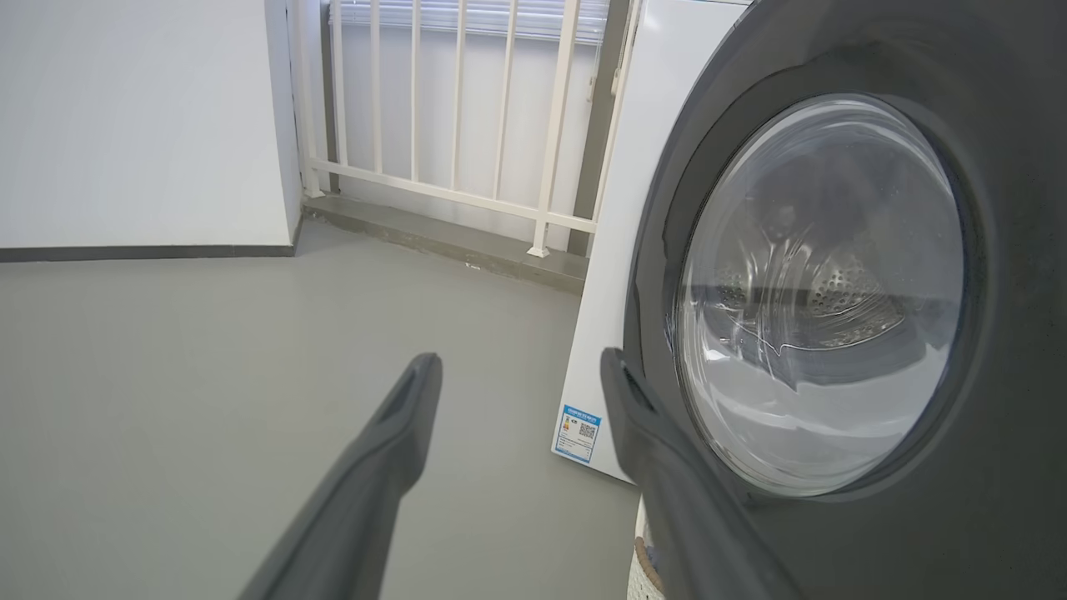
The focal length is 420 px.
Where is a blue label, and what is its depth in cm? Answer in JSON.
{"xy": [577, 432], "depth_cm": 67.0}
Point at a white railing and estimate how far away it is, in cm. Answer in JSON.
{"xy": [499, 124], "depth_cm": 132.3}
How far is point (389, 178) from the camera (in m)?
1.57
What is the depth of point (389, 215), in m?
1.64
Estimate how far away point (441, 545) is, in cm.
56.4
